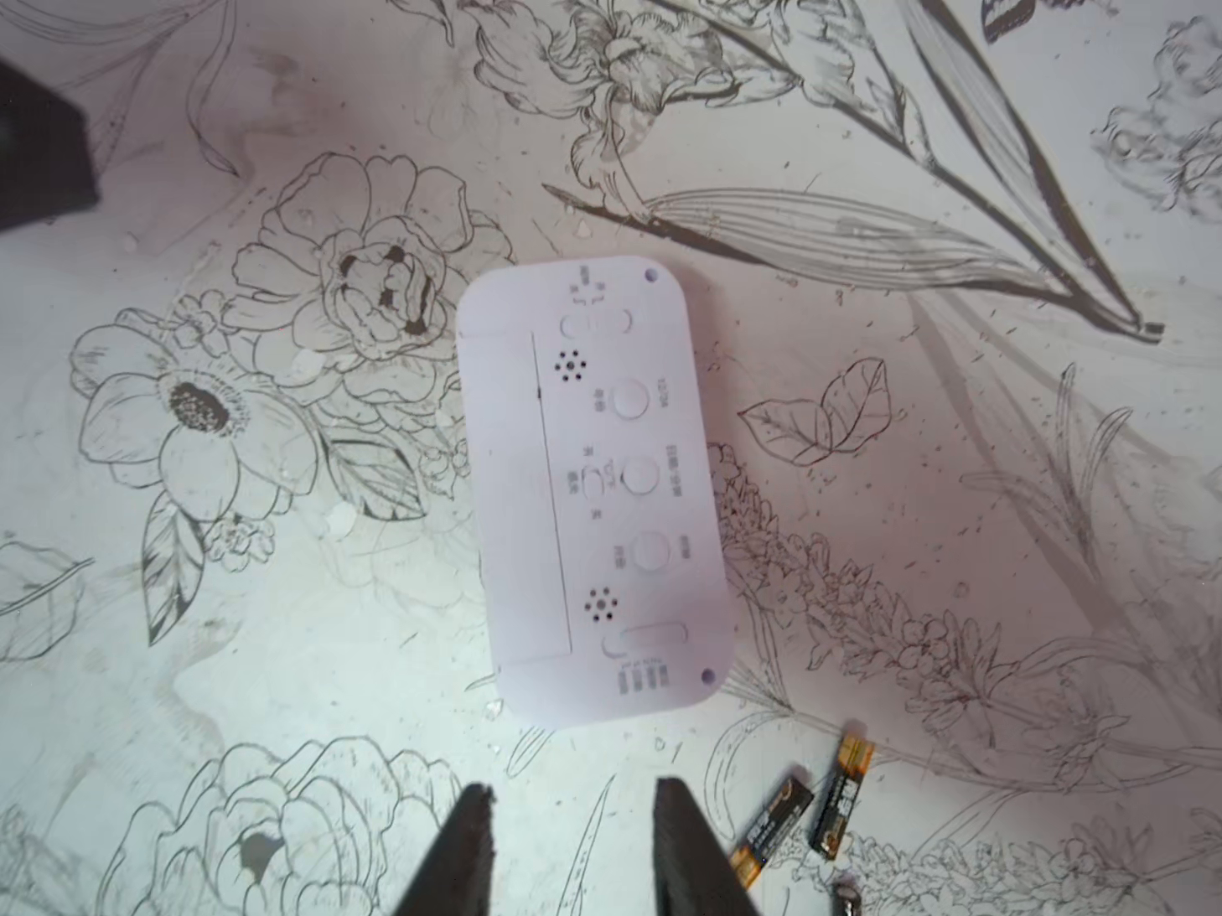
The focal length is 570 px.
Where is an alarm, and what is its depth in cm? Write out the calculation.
Location: (590, 487)
Edges: (473, 505), (710, 475)
Span in the image = √((710 − 473)² + (505 − 475)²) = 239 px
Actual span ≈ 7.5 cm
Depth = focal length × actual span / span in the image = 570 × 7.5 / 239 = 17.9 cm
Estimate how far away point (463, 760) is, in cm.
21.2
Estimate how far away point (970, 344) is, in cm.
24.1
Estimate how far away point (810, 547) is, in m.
0.228
